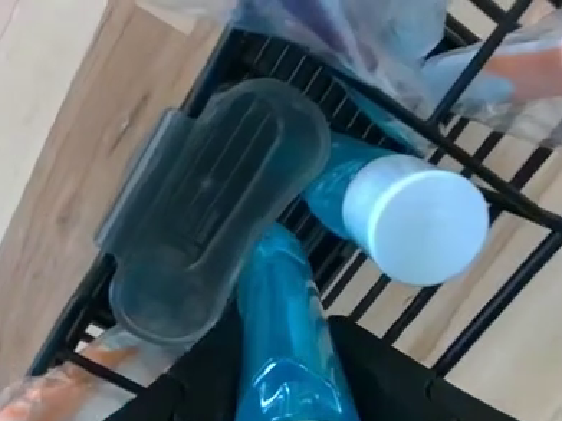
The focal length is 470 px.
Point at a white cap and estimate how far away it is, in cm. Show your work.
Position in the image: (416, 209)
Edges: (366, 165), (466, 266)
Size in the image = sqrt((466 - 366)^2 + (266 - 165)^2) = 142 px
Actual size ≈ 2.8 cm
Distance from the camera = focal length * actual size / size in the image = 470 * 2.8 / 142 = 9.3 cm
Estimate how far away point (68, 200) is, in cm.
18.4
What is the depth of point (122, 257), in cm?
9.4
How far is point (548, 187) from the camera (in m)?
0.19
